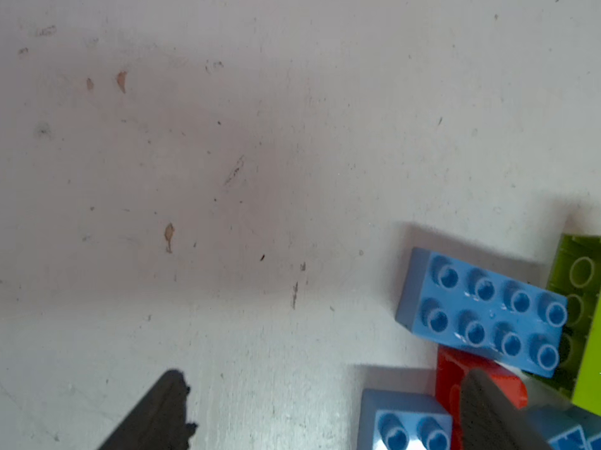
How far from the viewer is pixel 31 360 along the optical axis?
0.577ft

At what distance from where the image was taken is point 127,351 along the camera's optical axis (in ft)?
0.589

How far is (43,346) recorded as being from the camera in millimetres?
176

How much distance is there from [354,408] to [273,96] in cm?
12.9

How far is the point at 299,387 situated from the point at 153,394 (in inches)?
4.14

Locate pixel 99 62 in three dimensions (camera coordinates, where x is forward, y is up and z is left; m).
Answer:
(0.174, 0.064, 0.083)

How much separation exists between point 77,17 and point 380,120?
136 mm

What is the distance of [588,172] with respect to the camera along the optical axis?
7.88 inches

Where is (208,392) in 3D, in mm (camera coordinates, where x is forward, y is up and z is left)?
(184, -60, 36)

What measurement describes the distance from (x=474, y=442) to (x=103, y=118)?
165mm

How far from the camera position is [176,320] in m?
0.181

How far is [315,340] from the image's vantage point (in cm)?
18.8

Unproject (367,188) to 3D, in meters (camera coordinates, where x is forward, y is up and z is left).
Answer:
(0.188, 0.016, -0.030)

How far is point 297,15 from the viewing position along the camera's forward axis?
0.182m

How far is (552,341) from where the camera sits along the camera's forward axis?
0.591 feet

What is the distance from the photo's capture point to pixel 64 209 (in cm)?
17.5

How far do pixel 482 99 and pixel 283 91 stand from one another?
9.5 centimetres

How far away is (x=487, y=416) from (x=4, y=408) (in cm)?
17.3
